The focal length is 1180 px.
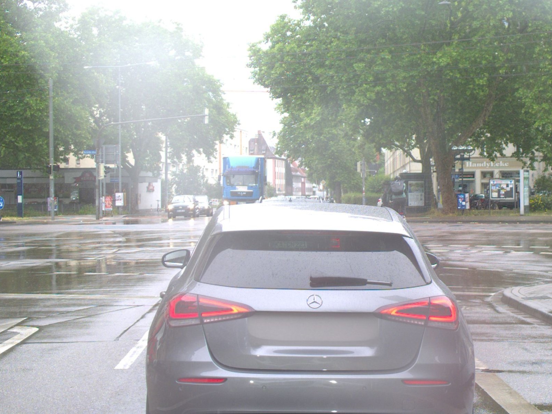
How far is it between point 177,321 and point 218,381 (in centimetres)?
37

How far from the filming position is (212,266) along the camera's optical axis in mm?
5880

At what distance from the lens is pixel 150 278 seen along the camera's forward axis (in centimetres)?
582

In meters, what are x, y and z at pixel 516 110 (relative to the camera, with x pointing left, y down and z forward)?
(-14.87, -5.92, 72.91)

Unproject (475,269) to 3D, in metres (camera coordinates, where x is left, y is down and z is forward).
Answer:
(-1.00, 0.31, 5.89)

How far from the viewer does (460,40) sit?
7325 centimetres

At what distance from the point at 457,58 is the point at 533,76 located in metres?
4.13

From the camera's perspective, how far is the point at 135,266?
5.90m

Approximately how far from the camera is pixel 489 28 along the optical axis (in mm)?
71738

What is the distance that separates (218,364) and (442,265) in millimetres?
1205

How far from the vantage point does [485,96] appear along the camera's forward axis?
246 ft

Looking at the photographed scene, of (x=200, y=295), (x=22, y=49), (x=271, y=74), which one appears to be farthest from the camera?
(x=22, y=49)

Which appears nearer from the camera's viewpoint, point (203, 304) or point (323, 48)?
point (203, 304)

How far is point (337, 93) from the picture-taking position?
68498 mm

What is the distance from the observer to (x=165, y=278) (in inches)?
226

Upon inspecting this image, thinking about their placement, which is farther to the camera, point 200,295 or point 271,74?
point 271,74

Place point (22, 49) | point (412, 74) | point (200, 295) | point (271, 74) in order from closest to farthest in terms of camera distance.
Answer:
point (200, 295), point (412, 74), point (271, 74), point (22, 49)

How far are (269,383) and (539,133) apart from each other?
219 feet

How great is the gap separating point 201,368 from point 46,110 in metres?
75.9

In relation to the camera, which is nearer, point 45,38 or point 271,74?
point 271,74

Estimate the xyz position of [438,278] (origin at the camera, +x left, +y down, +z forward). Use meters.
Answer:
(-0.80, 0.35, 5.80)

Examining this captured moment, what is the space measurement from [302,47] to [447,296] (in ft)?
192

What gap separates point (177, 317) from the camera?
5.89 meters
